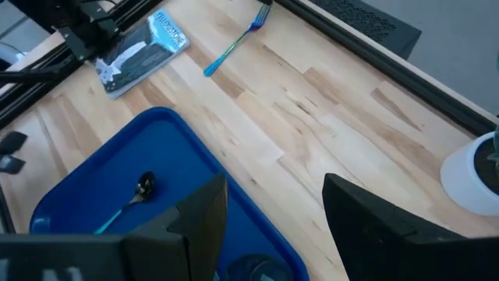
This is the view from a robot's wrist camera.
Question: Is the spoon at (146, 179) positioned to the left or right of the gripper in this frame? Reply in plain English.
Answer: The spoon at (146, 179) is positioned to the gripper's left.

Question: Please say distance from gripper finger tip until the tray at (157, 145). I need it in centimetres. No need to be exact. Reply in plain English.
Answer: Straight-line range from the fingertips to the tray at (157, 145): 44 cm.

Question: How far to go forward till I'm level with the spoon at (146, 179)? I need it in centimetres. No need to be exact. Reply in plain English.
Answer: Ignoring sideways offset, the spoon at (146, 179) is ahead of the fingertips along the tool axis by 31 cm.

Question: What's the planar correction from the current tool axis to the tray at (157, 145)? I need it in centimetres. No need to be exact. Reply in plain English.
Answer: The alignment correction needed for the tray at (157, 145) in the gripper's frame is 20 cm to the left and 13 cm down.

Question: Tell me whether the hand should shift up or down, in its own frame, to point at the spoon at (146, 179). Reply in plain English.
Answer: In the end effector's frame, pointing straight at the spoon at (146, 179) requires the gripper to move down.

